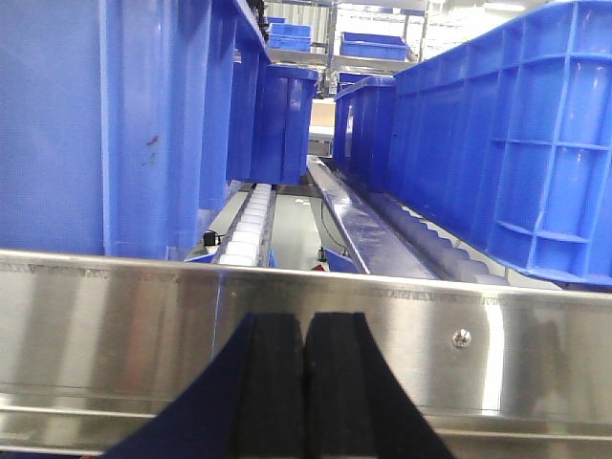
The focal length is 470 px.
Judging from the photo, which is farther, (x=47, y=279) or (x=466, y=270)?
(x=466, y=270)

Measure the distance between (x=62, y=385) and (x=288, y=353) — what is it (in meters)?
0.18

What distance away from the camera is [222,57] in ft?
1.23

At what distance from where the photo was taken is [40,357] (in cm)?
22.1

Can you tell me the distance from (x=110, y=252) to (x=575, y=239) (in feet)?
0.85

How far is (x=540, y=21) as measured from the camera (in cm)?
28.1

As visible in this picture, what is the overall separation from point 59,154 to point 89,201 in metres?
0.03

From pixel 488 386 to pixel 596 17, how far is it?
0.21 metres

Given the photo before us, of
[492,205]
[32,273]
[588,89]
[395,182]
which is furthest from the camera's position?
[395,182]

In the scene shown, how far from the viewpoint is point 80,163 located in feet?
0.76

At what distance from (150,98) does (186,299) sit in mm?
101

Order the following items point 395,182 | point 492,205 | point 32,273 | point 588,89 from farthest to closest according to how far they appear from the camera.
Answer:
point 395,182
point 492,205
point 588,89
point 32,273

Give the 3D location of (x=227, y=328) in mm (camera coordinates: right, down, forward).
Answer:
(-32, 57, 224)

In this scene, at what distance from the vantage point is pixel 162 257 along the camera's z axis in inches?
10.07

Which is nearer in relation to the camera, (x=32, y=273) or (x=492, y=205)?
(x=32, y=273)

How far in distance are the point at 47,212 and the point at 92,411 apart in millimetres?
99

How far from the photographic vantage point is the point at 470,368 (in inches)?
9.18

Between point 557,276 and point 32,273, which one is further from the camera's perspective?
point 557,276

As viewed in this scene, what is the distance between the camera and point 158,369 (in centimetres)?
22.4

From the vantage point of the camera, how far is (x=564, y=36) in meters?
0.27

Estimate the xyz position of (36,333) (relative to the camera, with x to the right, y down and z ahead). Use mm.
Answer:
(-119, 57, 219)

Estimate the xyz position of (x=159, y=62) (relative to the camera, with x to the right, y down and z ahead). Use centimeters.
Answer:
(-6.6, -7.2, 23.3)

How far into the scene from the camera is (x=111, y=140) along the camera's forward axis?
23.1cm
